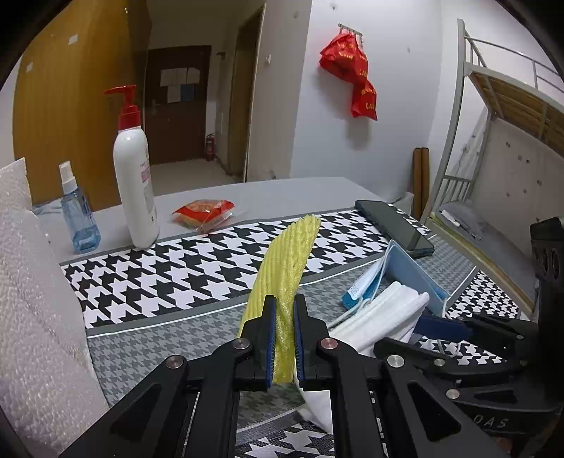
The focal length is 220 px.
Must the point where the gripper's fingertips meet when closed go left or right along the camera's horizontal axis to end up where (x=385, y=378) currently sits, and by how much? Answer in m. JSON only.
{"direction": "right", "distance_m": 0.037}

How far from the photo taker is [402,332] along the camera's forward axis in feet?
0.49

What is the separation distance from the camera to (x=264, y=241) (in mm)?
274

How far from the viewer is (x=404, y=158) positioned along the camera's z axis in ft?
5.61

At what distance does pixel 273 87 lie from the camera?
125.8 cm

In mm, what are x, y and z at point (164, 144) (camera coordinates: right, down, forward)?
(-1972, -1655, 2908)

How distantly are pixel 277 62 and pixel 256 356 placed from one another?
1706mm

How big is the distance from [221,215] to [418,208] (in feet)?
7.43

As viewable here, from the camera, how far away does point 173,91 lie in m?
2.45

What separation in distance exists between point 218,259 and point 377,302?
0.17 meters

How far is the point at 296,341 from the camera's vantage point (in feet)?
0.29

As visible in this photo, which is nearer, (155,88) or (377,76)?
(377,76)

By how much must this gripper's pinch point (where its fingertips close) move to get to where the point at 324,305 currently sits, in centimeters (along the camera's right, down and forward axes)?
(3.8, 2.3, 6.8)

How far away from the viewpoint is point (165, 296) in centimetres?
18.6

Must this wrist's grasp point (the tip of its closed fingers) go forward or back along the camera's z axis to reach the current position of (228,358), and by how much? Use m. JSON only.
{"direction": "back", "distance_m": 0.060}

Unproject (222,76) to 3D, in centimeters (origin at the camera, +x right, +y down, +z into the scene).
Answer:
(-89.0, -246.0, 235.5)

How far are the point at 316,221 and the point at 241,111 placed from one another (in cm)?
264.3

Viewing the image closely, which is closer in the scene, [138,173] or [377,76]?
[138,173]

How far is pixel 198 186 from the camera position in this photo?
233.6 centimetres

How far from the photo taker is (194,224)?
277 millimetres

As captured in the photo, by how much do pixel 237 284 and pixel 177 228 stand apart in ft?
0.46

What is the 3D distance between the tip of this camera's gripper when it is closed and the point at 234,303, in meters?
0.08

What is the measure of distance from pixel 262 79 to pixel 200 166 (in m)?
1.97

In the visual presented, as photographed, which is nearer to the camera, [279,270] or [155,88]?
[279,270]

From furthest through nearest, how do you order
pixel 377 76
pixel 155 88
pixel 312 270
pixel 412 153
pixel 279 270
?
pixel 155 88
pixel 412 153
pixel 377 76
pixel 312 270
pixel 279 270

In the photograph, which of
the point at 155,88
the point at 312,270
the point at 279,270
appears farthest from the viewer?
the point at 155,88

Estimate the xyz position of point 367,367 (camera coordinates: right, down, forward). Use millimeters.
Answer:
(32, 47, 69)
